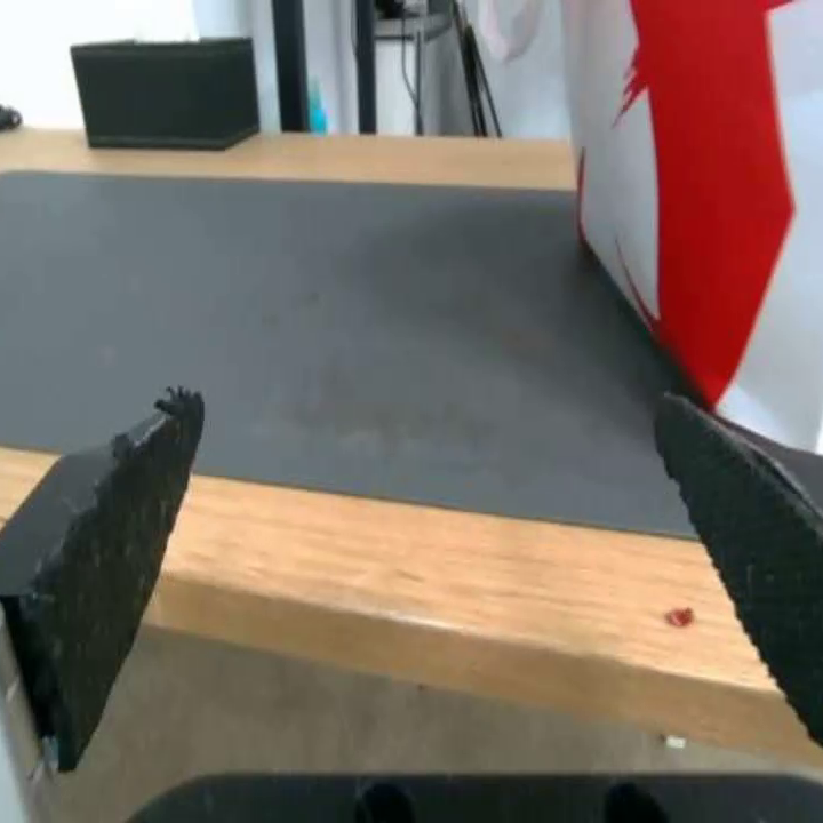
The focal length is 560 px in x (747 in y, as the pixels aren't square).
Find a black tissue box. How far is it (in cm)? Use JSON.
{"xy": [151, 95], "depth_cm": 71.4}
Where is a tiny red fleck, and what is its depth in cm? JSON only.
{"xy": [681, 618], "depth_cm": 20.3}
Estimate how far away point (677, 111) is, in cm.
23.6
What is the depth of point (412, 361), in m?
0.33
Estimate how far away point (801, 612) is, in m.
0.09
